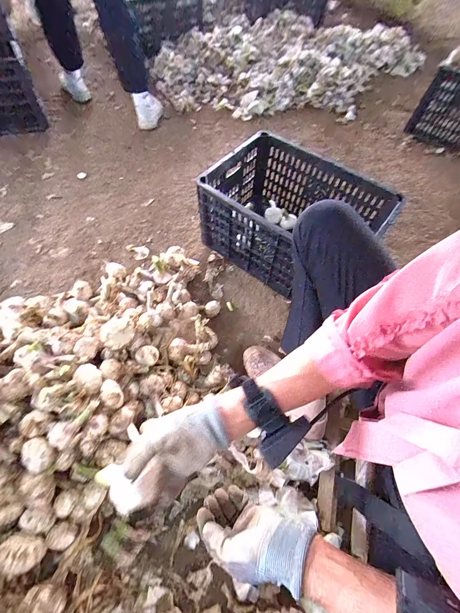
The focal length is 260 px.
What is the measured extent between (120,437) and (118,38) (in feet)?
5.122

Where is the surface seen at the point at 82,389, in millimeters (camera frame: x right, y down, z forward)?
(-273, 154, 488)

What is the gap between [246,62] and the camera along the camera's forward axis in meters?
1.513

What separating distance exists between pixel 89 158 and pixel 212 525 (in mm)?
1286

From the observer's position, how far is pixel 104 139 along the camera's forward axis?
119.6 centimetres

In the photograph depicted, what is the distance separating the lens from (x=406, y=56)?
146.6 centimetres

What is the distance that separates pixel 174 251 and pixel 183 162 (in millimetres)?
548

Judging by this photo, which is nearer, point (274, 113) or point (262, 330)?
point (262, 330)

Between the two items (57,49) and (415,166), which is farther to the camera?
(57,49)

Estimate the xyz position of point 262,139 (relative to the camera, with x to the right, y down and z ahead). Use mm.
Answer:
(92, -474, 753)

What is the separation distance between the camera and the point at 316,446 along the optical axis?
0.562 metres

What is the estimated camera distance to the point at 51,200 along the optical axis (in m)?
0.954

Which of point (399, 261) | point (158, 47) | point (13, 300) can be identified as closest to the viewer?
point (13, 300)

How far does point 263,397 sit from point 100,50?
2040mm

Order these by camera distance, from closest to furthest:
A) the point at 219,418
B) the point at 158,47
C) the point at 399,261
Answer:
the point at 219,418 < the point at 399,261 < the point at 158,47

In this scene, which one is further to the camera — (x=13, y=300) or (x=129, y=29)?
(x=129, y=29)

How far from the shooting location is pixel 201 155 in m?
1.125

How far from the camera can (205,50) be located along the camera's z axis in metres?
1.597

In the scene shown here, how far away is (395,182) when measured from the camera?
41.96 inches

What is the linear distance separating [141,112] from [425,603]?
1.577 meters

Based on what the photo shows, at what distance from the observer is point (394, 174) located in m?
1.054

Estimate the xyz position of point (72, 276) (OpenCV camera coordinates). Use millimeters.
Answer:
(-462, -87, 775)

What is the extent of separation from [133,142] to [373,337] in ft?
4.248
